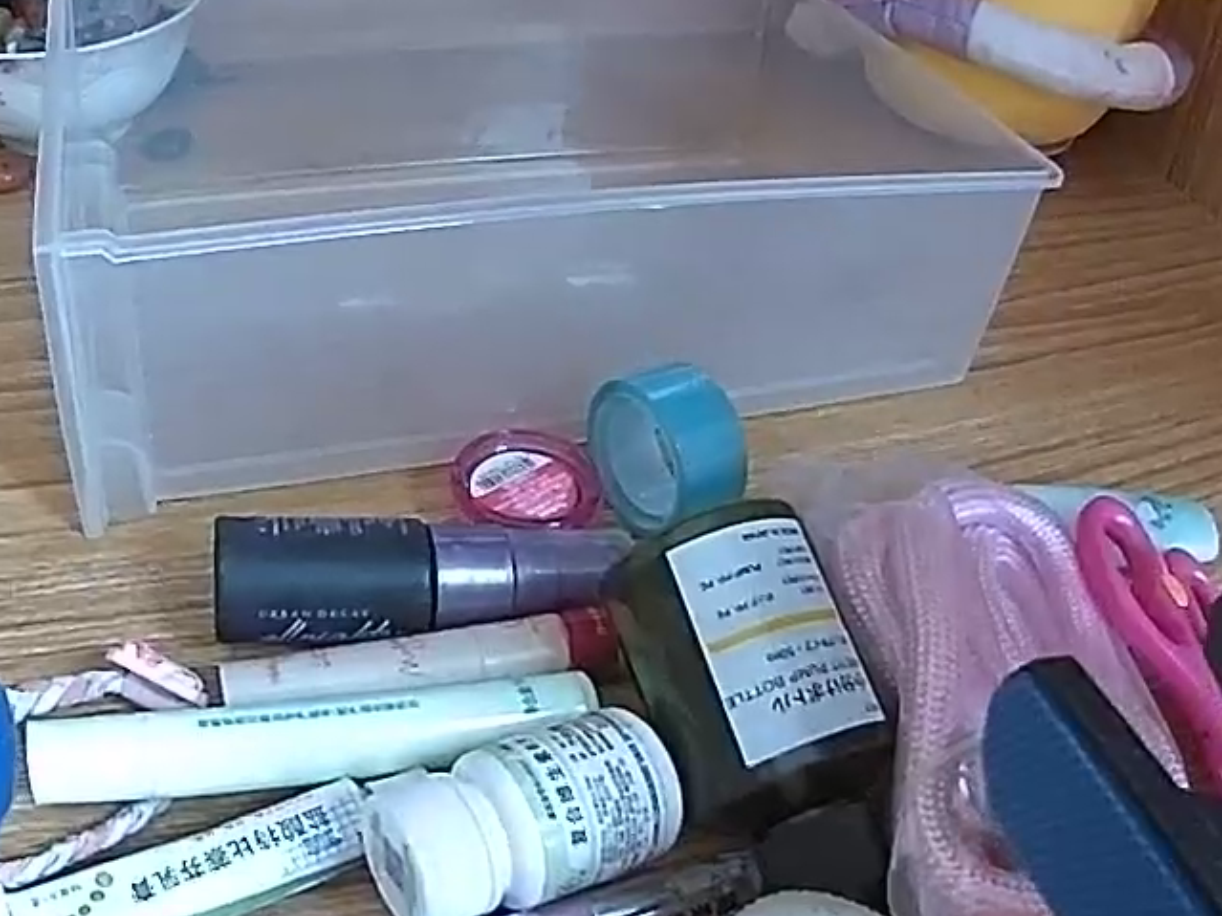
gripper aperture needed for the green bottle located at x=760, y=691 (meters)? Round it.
approx. 0.04 m
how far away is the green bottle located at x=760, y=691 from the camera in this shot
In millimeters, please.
approx. 188 mm
